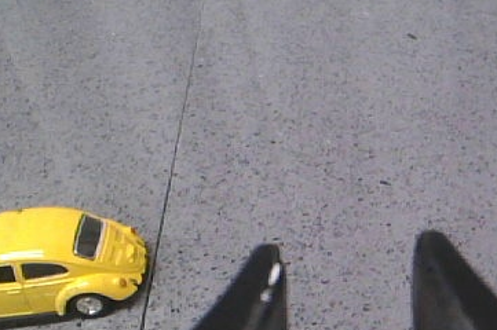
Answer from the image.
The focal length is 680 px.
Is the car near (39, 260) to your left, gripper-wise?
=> yep
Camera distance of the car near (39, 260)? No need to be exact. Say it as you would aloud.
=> thirty centimetres
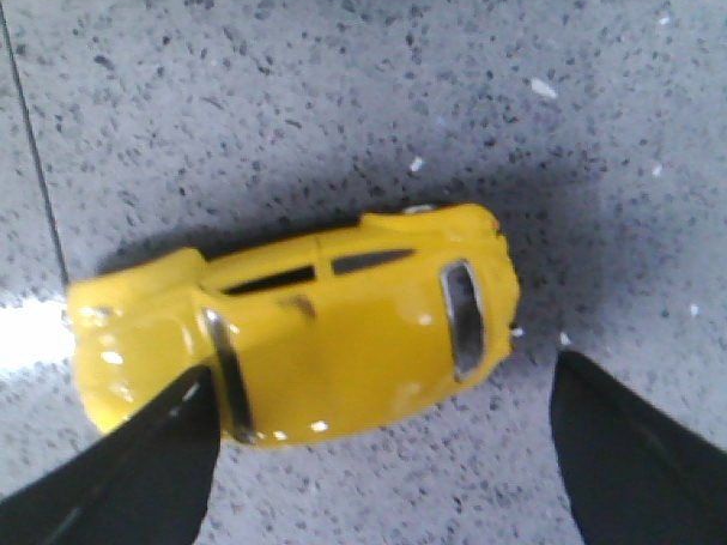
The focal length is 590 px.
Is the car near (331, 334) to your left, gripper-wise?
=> yep
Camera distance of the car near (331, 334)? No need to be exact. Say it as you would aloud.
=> twelve centimetres
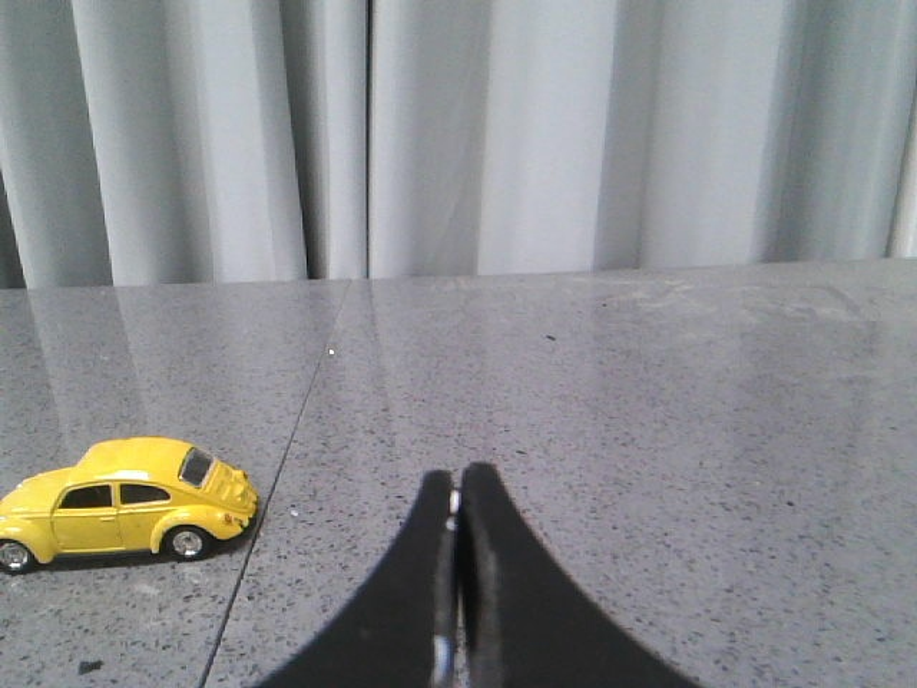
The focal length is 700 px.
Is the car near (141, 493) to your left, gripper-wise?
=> yep
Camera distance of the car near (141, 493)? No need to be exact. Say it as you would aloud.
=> twenty-eight centimetres
